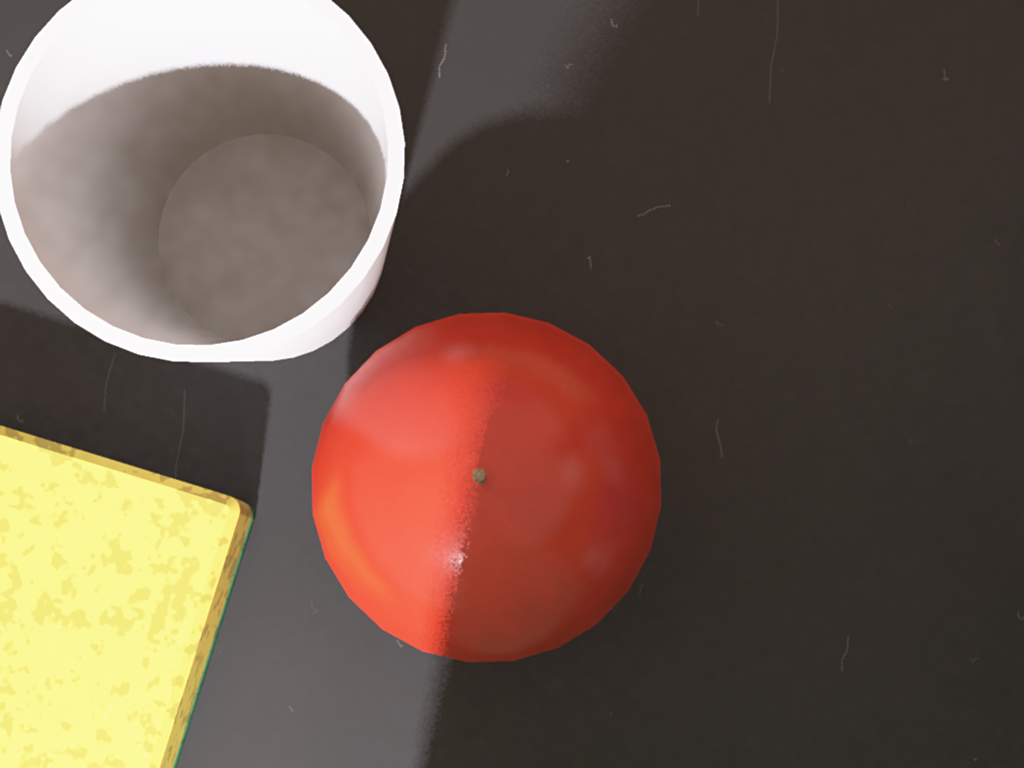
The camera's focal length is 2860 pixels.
Question: how far is the surface at (144, 432) from the cup located at (202, 173) in real life
Measure in cm. Roughly is fine.
Answer: 6 centimetres

Question: In the actual world, the surface at (490, 344) is how far from the surface at (993, 447)? Measure in cm. Roughly is fine.
Answer: 13 centimetres

Question: Distance between the surface at (729, 363) and the surface at (421, 377) please
Measure in cm. Roughly is fine.
Answer: 9 centimetres

Question: What's the depth of the surface at (490, 344) in this frame? Measure in cm. Roughly is fine.
Answer: 58 centimetres

Question: How far is the surface at (511, 470) to the surface at (421, 525)? Measure in cm. Roughly is fine.
Answer: 2 centimetres

Question: What's the distance from my viewpoint to the cup located at (202, 173)? Measure in cm. Roughly is fine.
Answer: 64 centimetres

